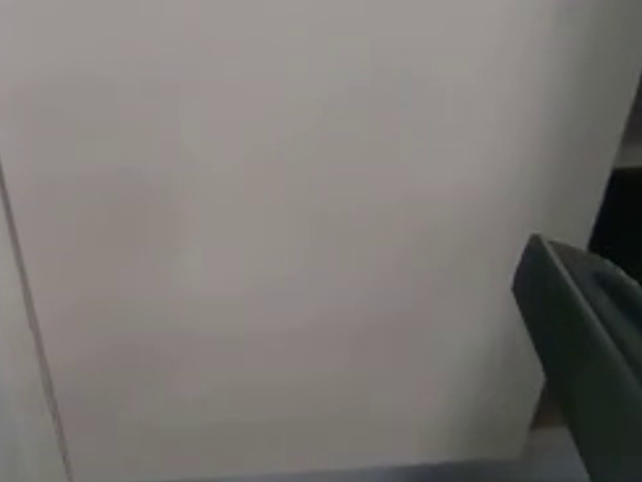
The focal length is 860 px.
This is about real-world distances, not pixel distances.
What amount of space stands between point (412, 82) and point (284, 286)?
0.559 feet

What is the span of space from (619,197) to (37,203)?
1.267 feet

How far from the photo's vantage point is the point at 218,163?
0.54m

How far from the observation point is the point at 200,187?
0.55 meters

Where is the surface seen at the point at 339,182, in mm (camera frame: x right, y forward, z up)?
(9, 564, 38)

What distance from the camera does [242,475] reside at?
0.75 metres

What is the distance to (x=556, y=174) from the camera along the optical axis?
0.58 metres

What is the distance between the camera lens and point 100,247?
56.7 cm

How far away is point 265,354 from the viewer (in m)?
0.65

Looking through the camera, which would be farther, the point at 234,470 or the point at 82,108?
the point at 234,470

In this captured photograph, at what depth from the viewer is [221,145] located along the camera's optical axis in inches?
20.97

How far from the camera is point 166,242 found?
1.878ft

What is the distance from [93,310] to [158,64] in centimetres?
19.8

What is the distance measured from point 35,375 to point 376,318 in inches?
10.33

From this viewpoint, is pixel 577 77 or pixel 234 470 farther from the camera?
pixel 234 470

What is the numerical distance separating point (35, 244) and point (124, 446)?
22.7 cm

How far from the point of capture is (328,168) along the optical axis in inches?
21.91

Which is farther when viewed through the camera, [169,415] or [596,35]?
[169,415]

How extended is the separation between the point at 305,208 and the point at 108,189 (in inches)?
5.09

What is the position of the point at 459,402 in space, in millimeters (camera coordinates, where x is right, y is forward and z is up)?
(109, 717, -131)

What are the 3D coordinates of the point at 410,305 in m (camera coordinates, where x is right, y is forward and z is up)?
(0.061, 0.641, -0.047)
